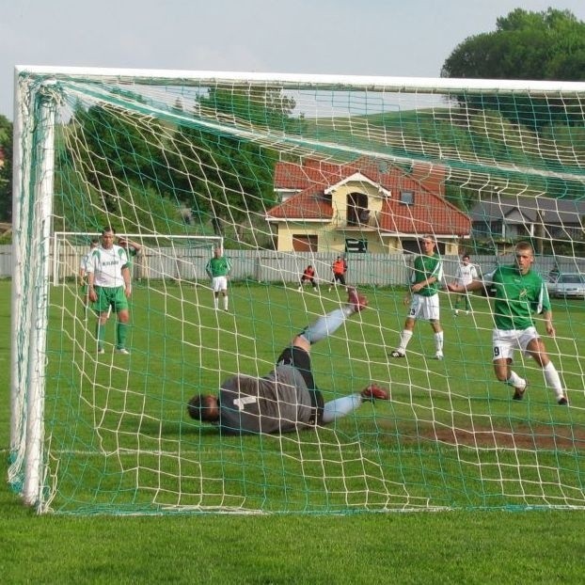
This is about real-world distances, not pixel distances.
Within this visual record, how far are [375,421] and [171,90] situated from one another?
3724mm

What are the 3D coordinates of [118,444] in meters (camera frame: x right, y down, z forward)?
(-1.33, 1.16, 8.19)

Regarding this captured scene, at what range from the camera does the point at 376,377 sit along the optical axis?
1310 centimetres

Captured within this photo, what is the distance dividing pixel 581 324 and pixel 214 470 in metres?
15.8

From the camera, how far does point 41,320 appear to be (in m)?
6.55

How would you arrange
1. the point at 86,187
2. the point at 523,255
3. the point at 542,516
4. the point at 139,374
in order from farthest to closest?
1. the point at 139,374
2. the point at 523,255
3. the point at 86,187
4. the point at 542,516

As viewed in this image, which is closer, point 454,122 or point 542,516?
point 542,516

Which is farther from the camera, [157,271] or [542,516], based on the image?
[157,271]

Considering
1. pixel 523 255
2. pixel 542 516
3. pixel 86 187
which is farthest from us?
pixel 523 255

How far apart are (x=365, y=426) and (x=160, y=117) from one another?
11.3 ft

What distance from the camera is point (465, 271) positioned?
476 inches

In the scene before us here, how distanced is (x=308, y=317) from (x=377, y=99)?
11942mm

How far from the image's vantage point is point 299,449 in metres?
8.07

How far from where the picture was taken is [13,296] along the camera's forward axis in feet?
23.1

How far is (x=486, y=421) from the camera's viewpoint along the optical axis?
9.91m

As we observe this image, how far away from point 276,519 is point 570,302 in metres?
8.77

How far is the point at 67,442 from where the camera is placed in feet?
27.2

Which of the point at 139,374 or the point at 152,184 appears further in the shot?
the point at 139,374

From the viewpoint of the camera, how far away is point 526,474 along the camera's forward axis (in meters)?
7.59

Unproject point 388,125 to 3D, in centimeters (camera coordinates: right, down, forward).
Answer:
(73, -127, 816)

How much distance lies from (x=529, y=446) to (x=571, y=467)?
2.57 ft

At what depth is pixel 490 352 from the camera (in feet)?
55.4

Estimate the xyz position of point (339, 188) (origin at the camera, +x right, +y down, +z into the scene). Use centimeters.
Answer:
(38, -84, 863)
